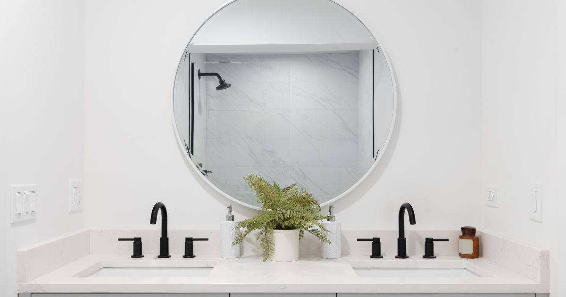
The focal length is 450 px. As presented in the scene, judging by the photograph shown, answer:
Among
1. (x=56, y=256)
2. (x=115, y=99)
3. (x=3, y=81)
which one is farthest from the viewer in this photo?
(x=115, y=99)

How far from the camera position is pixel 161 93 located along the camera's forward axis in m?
1.90

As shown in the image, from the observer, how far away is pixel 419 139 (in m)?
1.89

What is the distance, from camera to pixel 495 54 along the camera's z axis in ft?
5.80

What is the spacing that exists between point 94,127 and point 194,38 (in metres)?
0.57

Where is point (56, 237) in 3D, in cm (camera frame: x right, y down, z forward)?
(-84, 33, 165)

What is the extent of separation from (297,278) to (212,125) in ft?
2.48

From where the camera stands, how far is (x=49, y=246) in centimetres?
156

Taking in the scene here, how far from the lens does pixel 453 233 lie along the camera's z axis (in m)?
1.86

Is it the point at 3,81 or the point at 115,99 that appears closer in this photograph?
the point at 3,81

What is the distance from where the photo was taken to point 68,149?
5.74 feet

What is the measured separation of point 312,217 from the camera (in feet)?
5.42

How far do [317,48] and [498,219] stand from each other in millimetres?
995

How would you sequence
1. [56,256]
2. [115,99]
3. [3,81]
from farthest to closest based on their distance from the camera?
1. [115,99]
2. [56,256]
3. [3,81]

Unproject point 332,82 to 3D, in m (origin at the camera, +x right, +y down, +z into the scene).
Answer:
(0.21, -0.28, 1.88)

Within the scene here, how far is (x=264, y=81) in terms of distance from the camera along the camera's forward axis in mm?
1884

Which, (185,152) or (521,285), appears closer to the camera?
(521,285)

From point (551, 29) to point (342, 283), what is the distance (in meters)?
1.04

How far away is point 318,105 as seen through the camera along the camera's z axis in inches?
73.9

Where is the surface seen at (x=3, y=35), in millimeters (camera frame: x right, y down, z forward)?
(-848, -344, 1351)

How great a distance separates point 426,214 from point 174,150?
3.62 feet

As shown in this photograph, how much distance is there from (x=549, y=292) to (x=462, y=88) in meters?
0.86

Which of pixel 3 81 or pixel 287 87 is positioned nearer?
pixel 3 81
